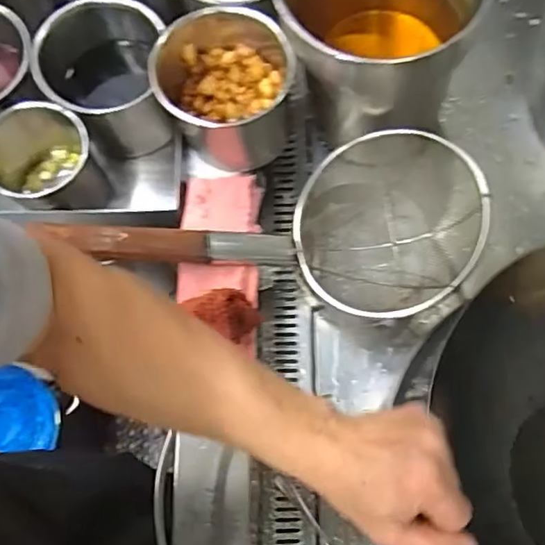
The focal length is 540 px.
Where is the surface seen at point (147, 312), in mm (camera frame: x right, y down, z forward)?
(-77, 31, 361)

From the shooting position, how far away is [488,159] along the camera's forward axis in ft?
2.56

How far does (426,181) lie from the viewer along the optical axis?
68.6 centimetres

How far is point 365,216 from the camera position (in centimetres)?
74.2

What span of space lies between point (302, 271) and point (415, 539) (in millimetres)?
436

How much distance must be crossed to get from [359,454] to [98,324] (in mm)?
184

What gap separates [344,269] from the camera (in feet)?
2.42

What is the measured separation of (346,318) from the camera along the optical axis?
0.72 meters

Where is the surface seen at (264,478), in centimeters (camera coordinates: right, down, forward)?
(-0.8, 26.2, 64.8)

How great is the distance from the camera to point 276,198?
2.605 feet

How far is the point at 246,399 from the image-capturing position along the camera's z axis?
353 mm

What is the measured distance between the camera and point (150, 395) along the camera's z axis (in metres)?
0.37

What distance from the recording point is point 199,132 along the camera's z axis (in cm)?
74.0

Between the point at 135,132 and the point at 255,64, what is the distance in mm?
171

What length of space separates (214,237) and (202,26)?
24.3 centimetres

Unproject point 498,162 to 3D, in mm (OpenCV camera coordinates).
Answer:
(326, -146, 778)

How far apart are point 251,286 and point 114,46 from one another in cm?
37.3
